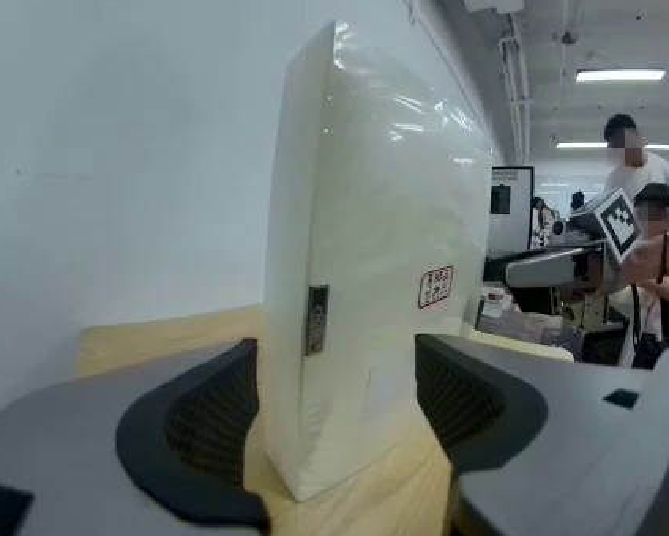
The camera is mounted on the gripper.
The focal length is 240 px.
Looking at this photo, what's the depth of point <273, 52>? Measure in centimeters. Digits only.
38.9
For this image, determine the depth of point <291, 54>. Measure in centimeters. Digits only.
41.9
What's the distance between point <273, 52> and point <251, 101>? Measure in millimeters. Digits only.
143
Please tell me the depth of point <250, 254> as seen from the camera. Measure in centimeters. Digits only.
47.9
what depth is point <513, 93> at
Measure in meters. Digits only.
2.117
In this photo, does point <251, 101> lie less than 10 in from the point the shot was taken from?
nope
